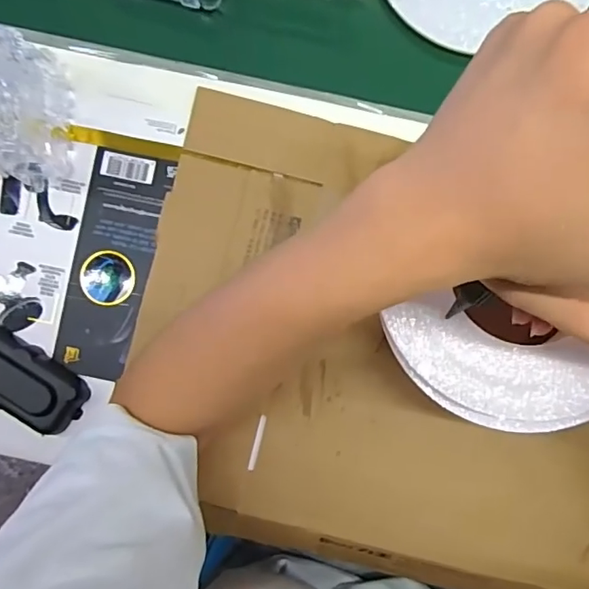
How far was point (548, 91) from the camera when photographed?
177 mm

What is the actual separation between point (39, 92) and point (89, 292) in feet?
0.493

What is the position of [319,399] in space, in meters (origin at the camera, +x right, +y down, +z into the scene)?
(0.022, 0.087, 0.416)

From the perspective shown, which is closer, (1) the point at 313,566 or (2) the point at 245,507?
(2) the point at 245,507

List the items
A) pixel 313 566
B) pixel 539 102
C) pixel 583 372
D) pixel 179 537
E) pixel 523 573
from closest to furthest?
pixel 539 102 < pixel 179 537 < pixel 583 372 < pixel 523 573 < pixel 313 566

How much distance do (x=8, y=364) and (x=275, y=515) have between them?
0.236m

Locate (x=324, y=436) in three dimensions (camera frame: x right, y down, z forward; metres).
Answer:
(0.025, 0.117, 0.413)

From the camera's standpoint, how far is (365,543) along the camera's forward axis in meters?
0.404

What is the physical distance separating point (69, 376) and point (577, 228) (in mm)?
378

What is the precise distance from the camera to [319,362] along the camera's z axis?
1.375ft

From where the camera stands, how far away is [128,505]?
27.1cm

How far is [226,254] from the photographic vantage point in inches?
16.72

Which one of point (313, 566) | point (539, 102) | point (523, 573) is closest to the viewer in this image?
point (539, 102)

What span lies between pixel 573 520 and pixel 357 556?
175mm

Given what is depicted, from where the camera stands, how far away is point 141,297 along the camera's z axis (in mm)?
435

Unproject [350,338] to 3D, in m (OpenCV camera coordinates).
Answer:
(0.046, 0.038, 0.417)

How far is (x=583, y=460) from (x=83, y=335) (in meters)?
0.414

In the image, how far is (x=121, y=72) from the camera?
451 millimetres

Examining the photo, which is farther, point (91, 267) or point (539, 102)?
point (91, 267)

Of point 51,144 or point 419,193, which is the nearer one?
point 419,193

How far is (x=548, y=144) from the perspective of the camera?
0.178 m

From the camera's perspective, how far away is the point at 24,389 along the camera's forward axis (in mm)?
404

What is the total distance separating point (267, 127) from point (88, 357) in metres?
0.235
